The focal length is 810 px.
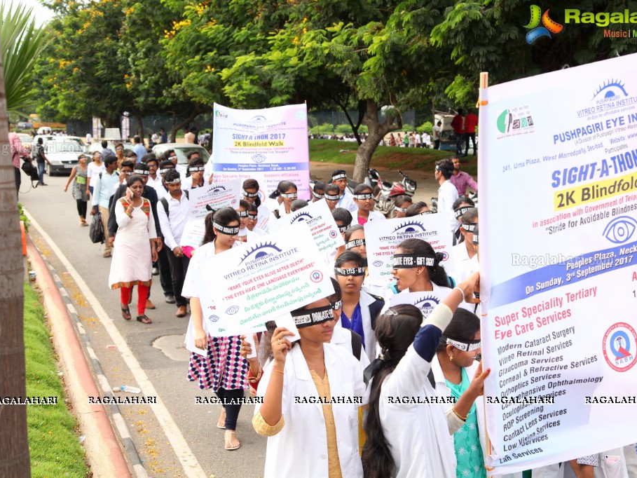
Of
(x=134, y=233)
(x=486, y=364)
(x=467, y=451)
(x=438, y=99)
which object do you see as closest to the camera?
(x=486, y=364)

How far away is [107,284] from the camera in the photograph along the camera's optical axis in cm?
1282

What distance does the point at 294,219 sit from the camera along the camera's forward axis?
25.1 ft

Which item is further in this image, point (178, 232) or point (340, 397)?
point (178, 232)

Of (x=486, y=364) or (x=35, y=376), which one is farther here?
(x=35, y=376)

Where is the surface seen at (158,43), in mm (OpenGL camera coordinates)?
(-6227, 7603, -31593)

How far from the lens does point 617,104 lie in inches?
140

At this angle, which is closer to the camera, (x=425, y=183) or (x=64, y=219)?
(x=64, y=219)

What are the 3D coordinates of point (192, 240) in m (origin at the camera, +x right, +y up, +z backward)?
(-1.32, -0.01, -8.50)

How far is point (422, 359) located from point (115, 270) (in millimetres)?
7391

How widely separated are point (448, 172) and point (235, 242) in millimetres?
5217

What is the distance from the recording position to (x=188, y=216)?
10252 mm

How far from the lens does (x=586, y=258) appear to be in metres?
3.58

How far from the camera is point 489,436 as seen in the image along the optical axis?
349 cm

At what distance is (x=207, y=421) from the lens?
725 cm

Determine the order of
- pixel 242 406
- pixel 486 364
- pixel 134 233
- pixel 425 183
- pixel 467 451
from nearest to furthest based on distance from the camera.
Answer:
pixel 486 364
pixel 467 451
pixel 242 406
pixel 134 233
pixel 425 183

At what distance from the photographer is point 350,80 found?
60.6 ft

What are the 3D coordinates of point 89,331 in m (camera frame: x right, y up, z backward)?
(-2.84, -1.15, -10.09)

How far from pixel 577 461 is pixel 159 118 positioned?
56836mm

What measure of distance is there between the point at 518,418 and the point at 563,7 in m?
11.0

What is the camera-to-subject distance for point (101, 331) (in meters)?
10.1

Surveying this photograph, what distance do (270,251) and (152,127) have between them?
56779 mm

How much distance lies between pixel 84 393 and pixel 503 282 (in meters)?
4.90
